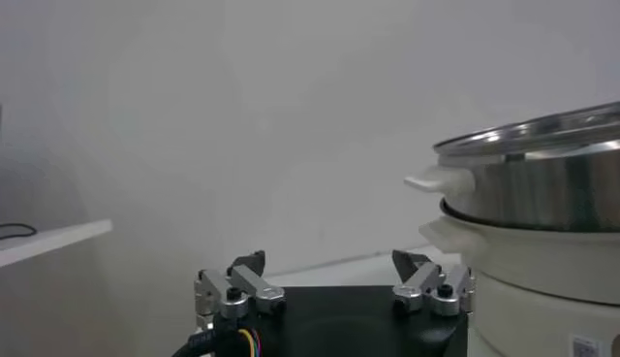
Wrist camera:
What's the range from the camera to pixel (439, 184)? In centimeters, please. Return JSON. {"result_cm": 29.6}
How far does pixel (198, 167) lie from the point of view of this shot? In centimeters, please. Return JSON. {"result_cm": 68.4}
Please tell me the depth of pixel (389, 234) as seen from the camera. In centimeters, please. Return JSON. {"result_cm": 67.9}
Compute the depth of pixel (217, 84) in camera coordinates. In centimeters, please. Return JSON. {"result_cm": 65.6}
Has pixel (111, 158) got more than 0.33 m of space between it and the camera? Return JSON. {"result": true}
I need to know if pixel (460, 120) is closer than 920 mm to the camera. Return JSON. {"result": true}
